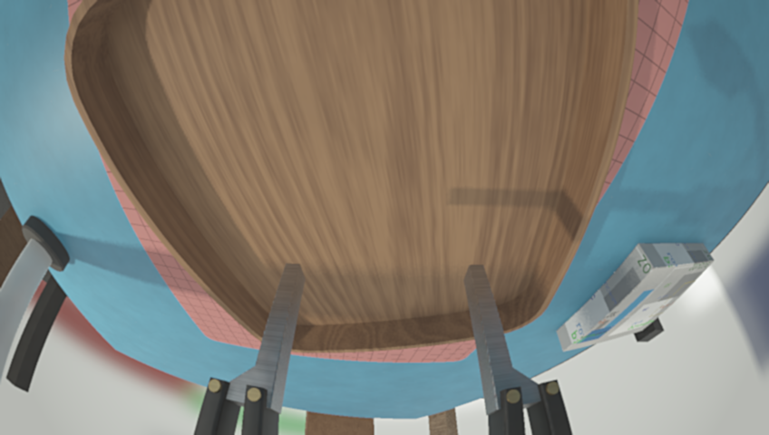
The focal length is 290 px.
The box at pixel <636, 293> sits 0.210 meters from the camera.
From the end effector fingertips to the tray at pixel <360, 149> it is 0.062 meters.
The approach depth from the fingertips to the spot at pixel <588, 142> is about 0.042 meters.
The lateral correction needed for the box is to the right.
The side-to-side move that centers the gripper on the spot at pixel <450, 28> is 0.027 meters to the right.
